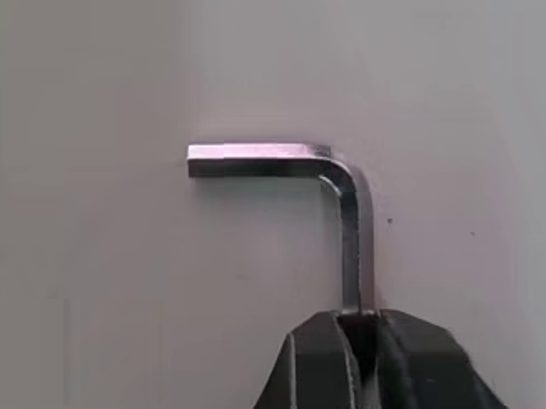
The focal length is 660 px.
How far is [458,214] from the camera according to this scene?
108mm

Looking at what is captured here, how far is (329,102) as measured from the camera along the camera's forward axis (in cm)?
11.0

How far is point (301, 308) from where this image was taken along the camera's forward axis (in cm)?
10.1

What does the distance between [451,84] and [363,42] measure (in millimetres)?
16

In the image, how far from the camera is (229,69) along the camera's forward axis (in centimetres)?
11.1

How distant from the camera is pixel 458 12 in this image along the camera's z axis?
0.374 feet

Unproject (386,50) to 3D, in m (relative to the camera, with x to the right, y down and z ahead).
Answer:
(0.019, -0.025, 0.113)

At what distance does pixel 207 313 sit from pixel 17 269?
1.22 inches

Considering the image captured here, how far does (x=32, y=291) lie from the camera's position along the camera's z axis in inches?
4.07

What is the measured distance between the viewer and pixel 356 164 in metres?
0.107

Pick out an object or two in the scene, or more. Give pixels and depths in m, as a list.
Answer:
- loose hex key [356,226]: 0.104 m

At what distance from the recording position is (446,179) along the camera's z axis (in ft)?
0.358

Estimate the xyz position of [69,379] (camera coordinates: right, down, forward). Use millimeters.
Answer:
(-32, 28, 101)

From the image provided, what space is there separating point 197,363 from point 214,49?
51 mm
